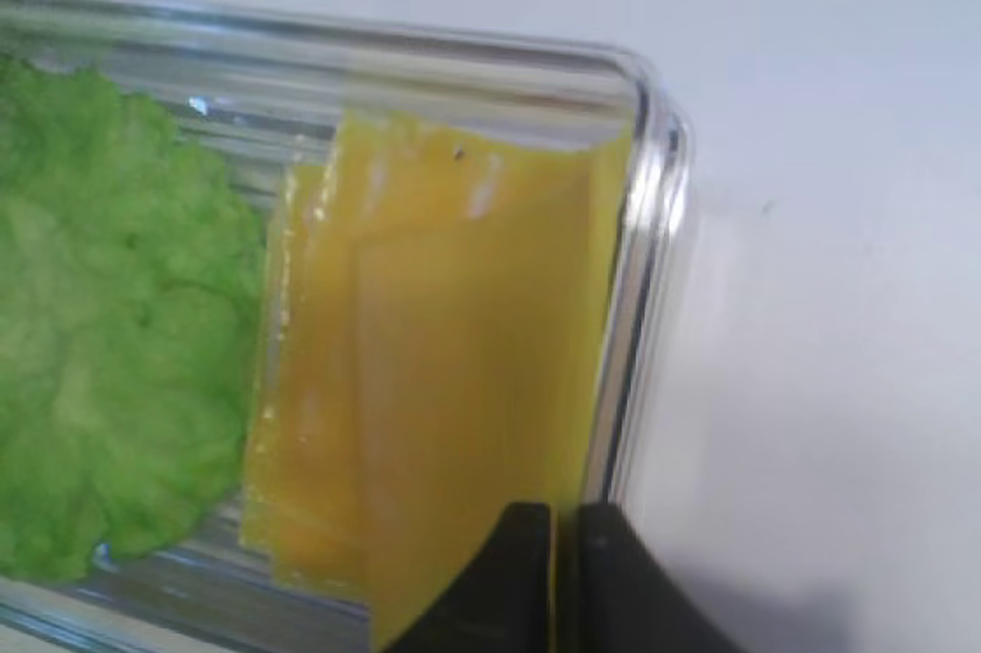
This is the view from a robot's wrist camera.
(1) How far should the hand move laterally to line up with the lettuce near 130,242? I need it in cm. No need to be exact.
Solution: Probably 10 centimetres left.
(2) How far is the lettuce near 130,242 from me, looking through this camera? I need it in cm. No need to be exact.
Solution: I'd say 20 centimetres.
(3) In image space from the wrist cam, does the gripper go up or down toward the lettuce near 130,242?
Solution: Up, in the image.
